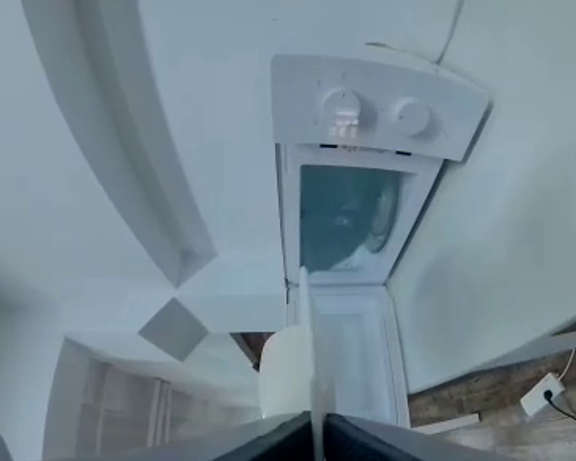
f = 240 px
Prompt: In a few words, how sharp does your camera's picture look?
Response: Rather soft and slightly blurry

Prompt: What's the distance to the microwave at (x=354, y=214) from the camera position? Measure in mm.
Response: 678 millimetres

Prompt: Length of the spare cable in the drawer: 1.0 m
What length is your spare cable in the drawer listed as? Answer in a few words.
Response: 1.0 m

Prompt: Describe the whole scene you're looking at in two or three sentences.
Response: A white appliance with two round knobs sits on a pale surface with its door hanging open. White walls and angled panels fill the left side, and a patch of wood-look surface with a white plug or adapter and a cable shows at the lower right. Part of the gripper is visible at the bottom edge.

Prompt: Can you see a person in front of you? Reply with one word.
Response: No

